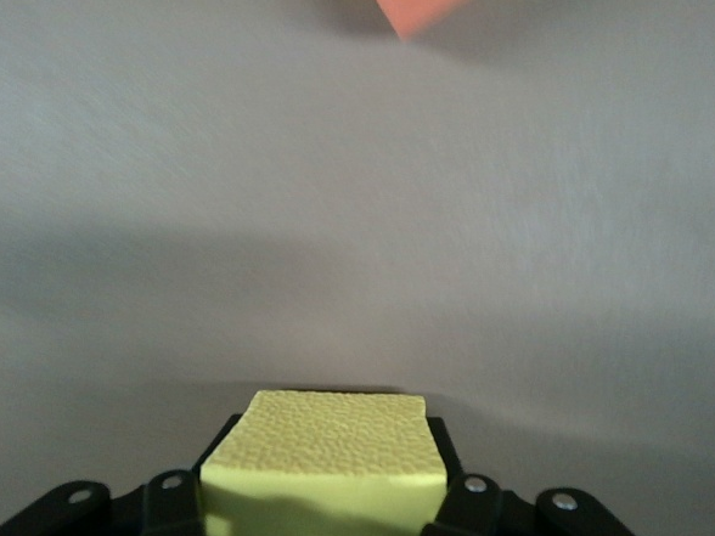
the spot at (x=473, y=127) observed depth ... 17 centimeters.
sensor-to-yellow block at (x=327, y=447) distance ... 12 centimeters.
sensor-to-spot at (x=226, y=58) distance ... 17 centimeters.
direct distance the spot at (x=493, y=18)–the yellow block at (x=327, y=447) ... 16 centimeters.
